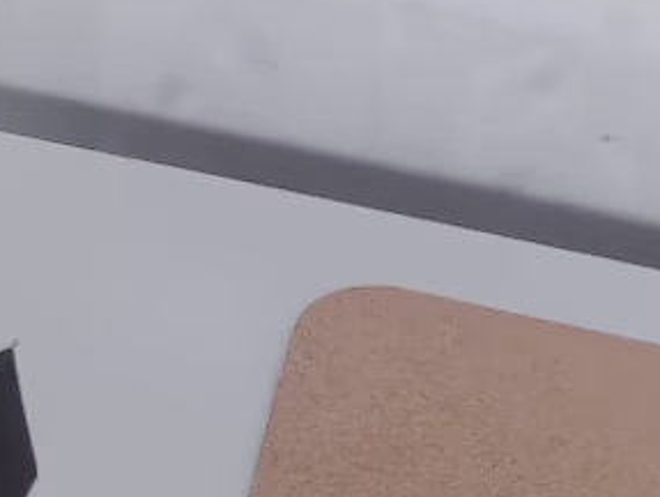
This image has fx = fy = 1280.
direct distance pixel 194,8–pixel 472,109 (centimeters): 20.3
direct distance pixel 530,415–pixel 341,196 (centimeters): 46.7
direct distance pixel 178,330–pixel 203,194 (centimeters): 8.0
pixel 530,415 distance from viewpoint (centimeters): 49.2
